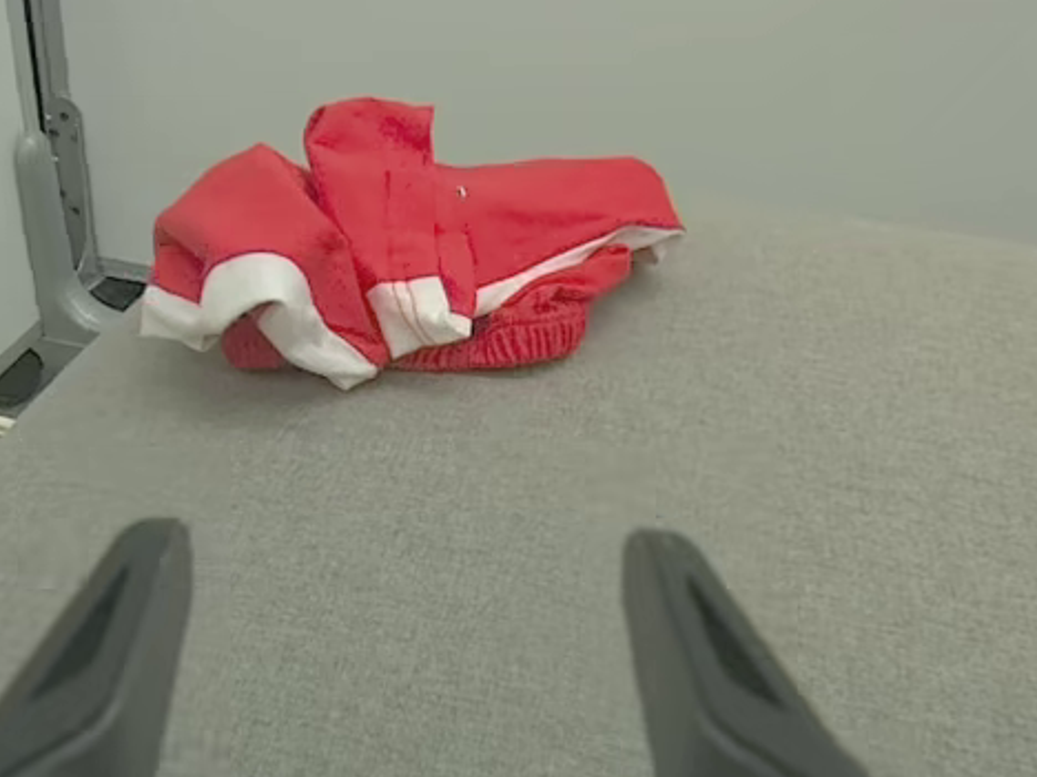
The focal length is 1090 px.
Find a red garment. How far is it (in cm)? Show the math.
Location: (346, 266)
Opposite edges: (171, 204), (606, 291)
Size in pixels = √((606 − 171)² + (291 − 204)²) = 444 px
Actual size ≈ 16.3 cm
Depth = focal length × actual size ÷ size in pixels = 1090 × 16.3 ÷ 444 = 40.0 cm
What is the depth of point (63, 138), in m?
1.06
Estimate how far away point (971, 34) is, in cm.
81.1
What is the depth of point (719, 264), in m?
0.48
